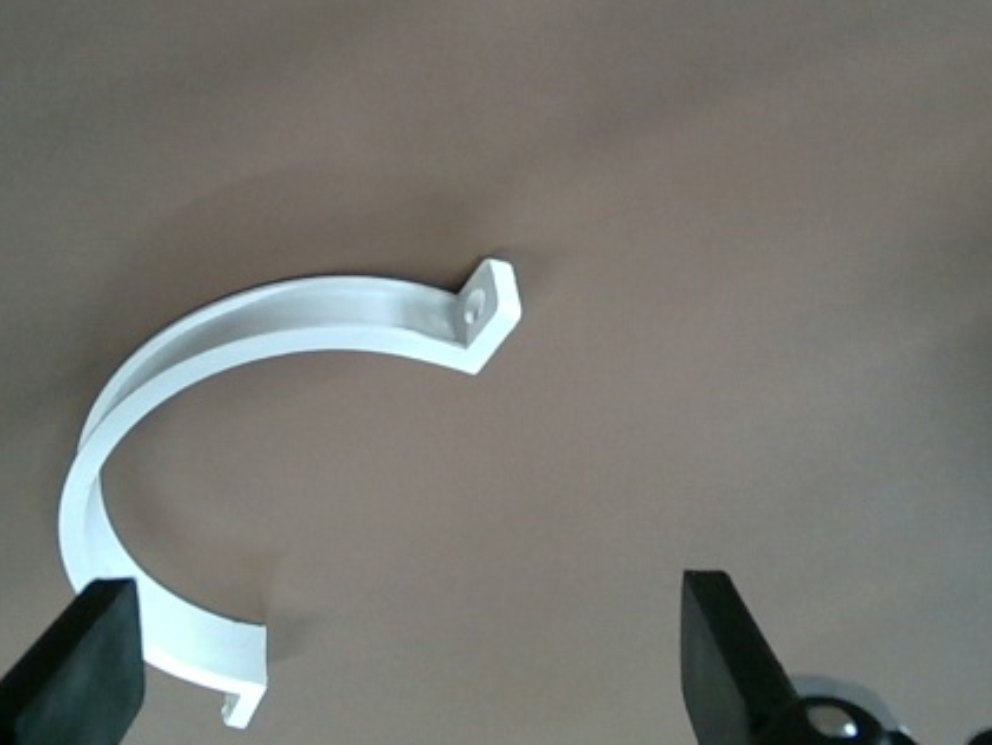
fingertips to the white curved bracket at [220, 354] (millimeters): 102
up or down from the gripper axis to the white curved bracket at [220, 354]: up
